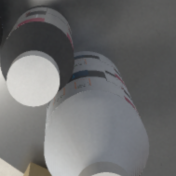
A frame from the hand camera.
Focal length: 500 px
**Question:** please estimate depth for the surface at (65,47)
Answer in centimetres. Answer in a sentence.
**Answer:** Looking through the camera, the surface at (65,47) is about 31.8 centimetres away.

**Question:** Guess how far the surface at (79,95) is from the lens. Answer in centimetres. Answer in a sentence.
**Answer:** Measured from the camera, the surface at (79,95) is 31.5 centimetres away.

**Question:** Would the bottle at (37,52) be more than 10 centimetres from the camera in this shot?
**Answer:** Yes.

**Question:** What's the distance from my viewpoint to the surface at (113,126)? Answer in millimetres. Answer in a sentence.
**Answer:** The distance from the camera to the surface at (113,126) is 287 millimetres.

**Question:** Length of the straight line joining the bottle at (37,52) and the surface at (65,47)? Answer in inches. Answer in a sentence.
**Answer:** The estimated distance from the surface at (65,47) to the bottle at (37,52) is 1.4 inches.

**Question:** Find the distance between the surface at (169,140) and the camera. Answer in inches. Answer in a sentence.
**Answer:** From where the picture was taken, the surface at (169,140) is about 18.4 inches away.

